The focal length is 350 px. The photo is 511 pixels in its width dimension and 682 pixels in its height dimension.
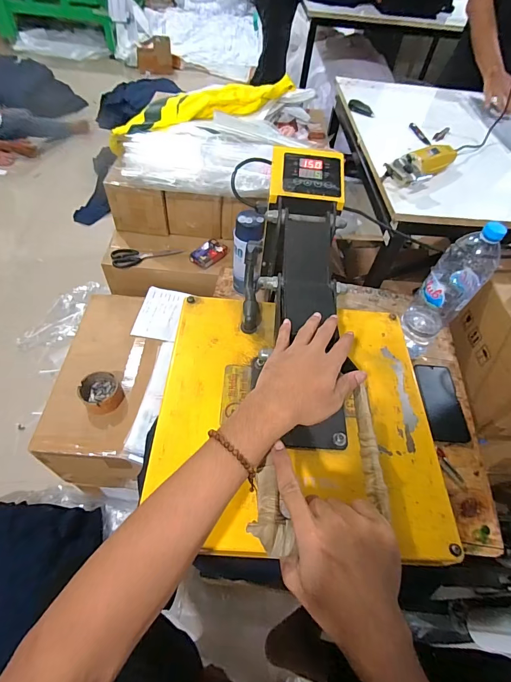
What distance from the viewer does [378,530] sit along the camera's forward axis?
304 millimetres

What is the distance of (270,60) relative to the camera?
199.5cm

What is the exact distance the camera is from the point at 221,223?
0.99m

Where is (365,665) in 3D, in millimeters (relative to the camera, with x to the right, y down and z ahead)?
(87, 254, 278)

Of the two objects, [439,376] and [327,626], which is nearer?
[327,626]

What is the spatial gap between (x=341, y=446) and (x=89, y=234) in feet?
8.23

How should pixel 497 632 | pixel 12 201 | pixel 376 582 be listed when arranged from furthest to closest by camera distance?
pixel 12 201, pixel 497 632, pixel 376 582

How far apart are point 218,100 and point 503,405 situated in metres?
1.10

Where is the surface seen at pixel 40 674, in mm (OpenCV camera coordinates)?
(-140, 217, 231)

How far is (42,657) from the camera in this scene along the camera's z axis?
0.783ft

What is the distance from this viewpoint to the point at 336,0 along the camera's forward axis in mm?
1748

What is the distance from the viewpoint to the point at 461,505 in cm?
61.5

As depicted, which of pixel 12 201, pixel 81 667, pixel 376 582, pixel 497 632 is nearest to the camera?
pixel 81 667

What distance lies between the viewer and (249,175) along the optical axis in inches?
33.21

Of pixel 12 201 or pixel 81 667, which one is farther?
pixel 12 201

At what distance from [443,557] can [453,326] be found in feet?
2.22

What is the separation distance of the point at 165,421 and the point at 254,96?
1025mm

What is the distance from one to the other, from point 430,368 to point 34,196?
2.42 m

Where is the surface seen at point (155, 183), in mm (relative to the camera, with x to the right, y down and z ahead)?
(-241, -381, 858)

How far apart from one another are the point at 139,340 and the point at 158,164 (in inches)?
16.97

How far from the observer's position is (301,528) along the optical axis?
307 mm

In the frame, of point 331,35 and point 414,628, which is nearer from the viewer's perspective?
point 414,628

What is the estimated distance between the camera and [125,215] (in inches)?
37.46
